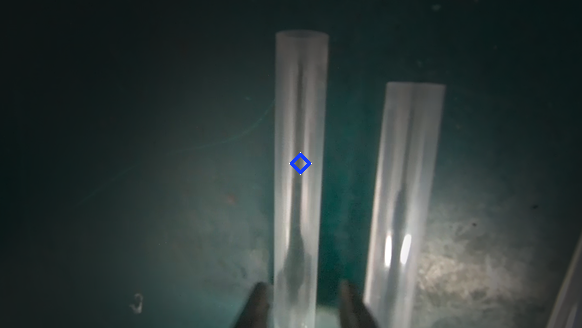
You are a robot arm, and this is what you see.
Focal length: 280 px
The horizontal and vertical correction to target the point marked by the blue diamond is 0 centimeters left and 4 centimeters up.
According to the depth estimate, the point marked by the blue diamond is 9 centimeters from the camera.
